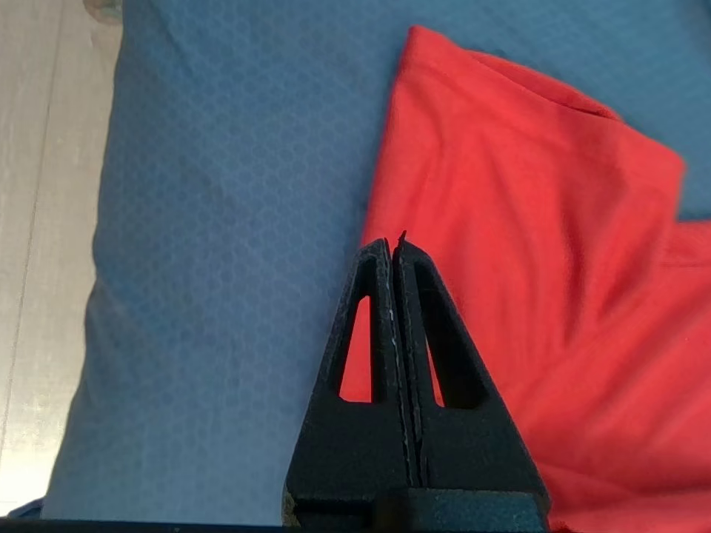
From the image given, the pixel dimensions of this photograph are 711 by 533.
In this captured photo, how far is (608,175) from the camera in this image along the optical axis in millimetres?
240

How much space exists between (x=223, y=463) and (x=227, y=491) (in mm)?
15

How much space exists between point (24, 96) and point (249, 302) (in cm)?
79.5

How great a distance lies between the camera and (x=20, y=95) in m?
0.776

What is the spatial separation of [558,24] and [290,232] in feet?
0.590

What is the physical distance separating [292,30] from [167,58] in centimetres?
6.3

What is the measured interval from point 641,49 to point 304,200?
20.2 centimetres

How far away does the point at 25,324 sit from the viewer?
0.783 m

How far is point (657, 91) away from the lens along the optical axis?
0.265 meters

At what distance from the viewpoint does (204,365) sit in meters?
0.223

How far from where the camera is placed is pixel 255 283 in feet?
0.738

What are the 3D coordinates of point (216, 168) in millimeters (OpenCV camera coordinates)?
(-66, -47, 229)

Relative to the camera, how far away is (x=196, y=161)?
230 millimetres

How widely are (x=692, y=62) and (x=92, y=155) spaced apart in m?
0.822

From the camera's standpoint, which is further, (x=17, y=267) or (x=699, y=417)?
(x=17, y=267)

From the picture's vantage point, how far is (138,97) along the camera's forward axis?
0.785ft

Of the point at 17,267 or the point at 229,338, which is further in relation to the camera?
the point at 17,267

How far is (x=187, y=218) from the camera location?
9.01 inches

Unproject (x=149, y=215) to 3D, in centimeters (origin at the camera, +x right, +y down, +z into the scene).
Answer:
(-10.0, -2.5, 23.3)

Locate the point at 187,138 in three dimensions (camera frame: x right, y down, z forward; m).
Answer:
(-0.081, -0.061, 0.231)

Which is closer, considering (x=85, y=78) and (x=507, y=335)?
(x=507, y=335)
